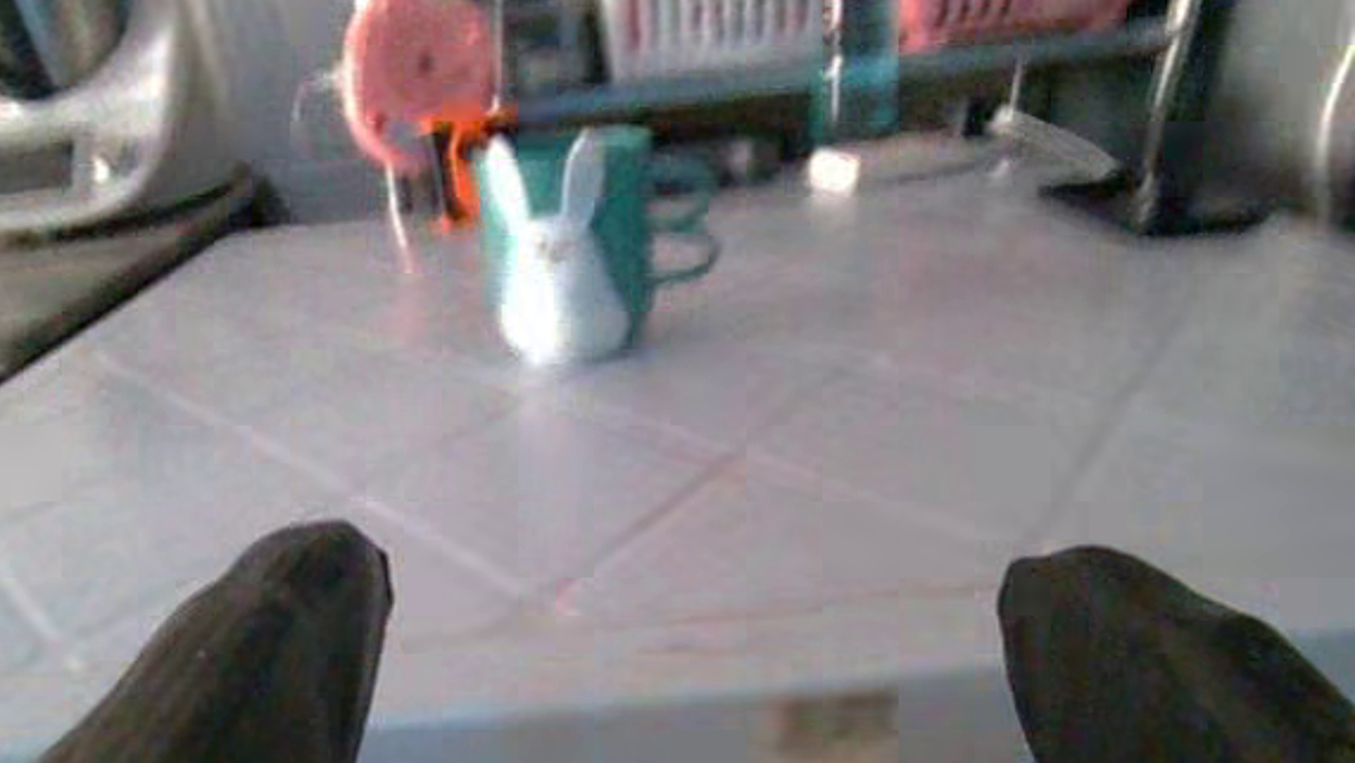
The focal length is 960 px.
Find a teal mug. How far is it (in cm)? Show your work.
Pixel: (576, 224)
Edges: (588, 129), (612, 353)
Apparent size = √((612 − 588)² + (353 − 129)²) = 225 px
Actual size ≈ 9.5 cm
Distance = focal length × actual size ÷ apparent size = 960 × 9.5 ÷ 225 = 40.5 cm
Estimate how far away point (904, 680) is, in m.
0.220
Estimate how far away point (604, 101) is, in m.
0.832
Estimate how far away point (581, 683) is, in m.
0.226
